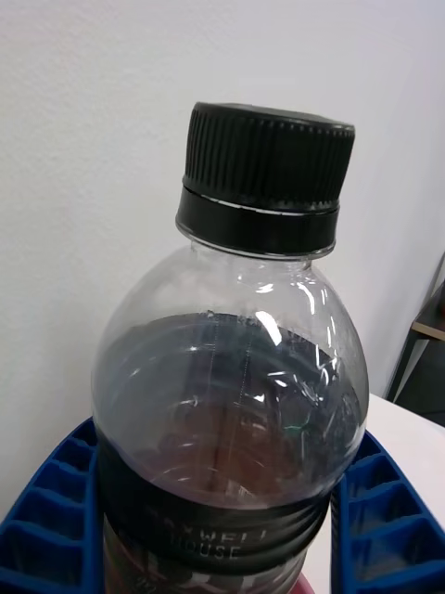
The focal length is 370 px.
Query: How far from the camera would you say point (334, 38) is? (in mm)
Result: Close to 273mm.
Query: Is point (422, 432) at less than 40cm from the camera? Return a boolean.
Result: False
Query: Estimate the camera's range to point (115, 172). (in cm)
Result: About 19.8cm from the camera.
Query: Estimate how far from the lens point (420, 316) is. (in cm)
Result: Its depth is about 131.2cm.
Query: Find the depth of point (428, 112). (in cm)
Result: Roughly 51.0cm.
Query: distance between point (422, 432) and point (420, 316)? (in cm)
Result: It comes to 77.7cm.
